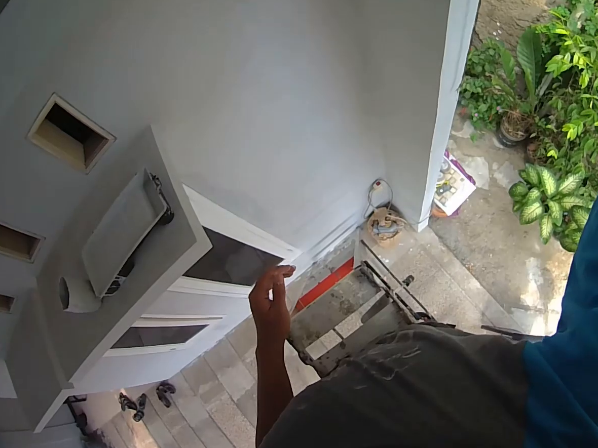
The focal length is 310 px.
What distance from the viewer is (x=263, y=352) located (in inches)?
19.90

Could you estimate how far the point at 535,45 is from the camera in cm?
156.5

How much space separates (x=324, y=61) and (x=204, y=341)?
7.794ft

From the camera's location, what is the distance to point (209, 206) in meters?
1.27

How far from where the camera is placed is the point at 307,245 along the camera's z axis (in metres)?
2.38

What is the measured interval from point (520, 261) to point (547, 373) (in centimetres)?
271.9

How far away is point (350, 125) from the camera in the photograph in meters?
1.34

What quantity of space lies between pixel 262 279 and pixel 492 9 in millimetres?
2905

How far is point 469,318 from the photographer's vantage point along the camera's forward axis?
217.7cm

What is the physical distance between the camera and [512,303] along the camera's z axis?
6.963 feet

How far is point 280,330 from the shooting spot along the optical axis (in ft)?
1.64

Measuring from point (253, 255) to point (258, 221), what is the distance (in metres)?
1.27

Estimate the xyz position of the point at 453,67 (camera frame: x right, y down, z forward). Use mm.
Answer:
(411, -435, 708)

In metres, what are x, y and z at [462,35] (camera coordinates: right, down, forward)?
(0.388, -0.478, 0.600)

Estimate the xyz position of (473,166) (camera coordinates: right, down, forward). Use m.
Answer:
(1.564, -0.513, 2.461)

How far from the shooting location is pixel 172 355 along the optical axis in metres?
2.23

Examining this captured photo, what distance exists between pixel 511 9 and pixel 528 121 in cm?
104.0
